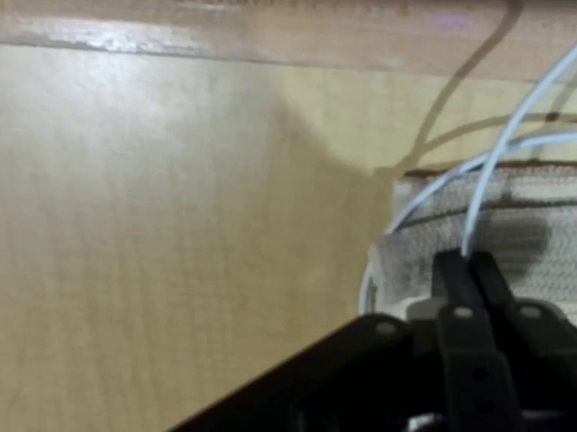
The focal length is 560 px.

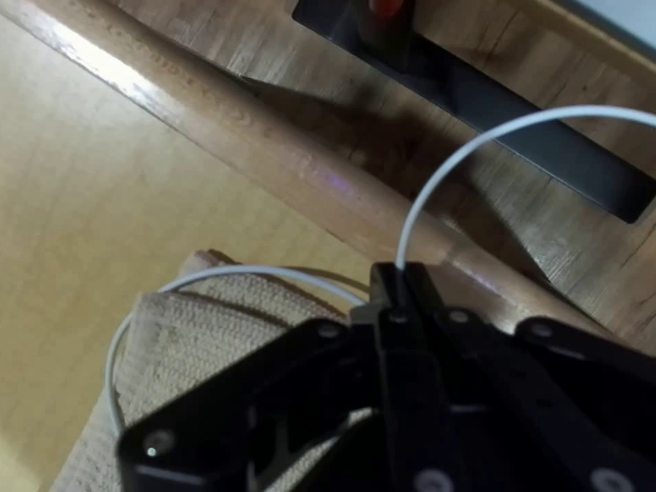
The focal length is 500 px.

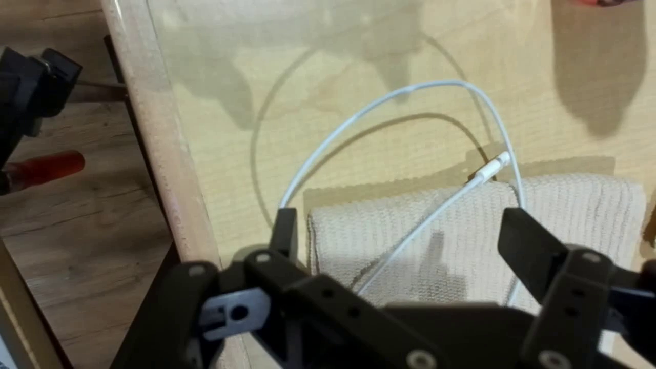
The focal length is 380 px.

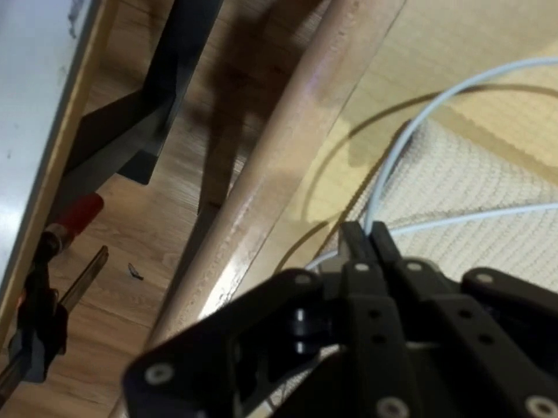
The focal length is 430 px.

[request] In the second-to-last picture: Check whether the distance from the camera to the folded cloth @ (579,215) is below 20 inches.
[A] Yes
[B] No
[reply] A
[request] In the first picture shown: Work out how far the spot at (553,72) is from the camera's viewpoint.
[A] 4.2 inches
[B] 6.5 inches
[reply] B
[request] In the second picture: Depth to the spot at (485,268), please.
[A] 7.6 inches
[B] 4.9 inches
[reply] A
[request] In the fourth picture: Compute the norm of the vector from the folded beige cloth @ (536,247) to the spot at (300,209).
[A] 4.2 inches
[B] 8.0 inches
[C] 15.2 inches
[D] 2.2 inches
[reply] A
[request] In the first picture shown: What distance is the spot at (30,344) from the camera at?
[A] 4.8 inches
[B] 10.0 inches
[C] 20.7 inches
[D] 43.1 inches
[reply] B
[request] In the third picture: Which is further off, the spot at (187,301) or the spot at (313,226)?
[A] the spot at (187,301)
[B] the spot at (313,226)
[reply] B
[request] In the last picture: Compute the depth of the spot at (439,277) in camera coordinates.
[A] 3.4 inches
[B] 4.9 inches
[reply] B
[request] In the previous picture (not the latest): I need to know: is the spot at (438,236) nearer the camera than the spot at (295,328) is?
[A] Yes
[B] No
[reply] B
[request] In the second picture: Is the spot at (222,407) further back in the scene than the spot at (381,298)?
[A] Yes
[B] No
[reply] B
